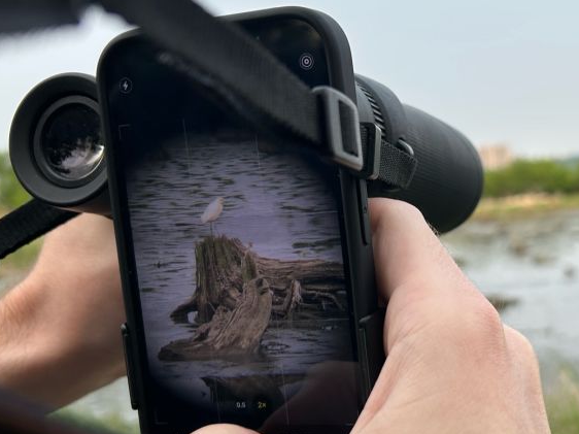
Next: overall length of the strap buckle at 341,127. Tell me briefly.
It comes to about 24 millimeters.
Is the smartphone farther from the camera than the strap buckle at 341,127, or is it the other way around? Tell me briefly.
My answer is the smartphone.
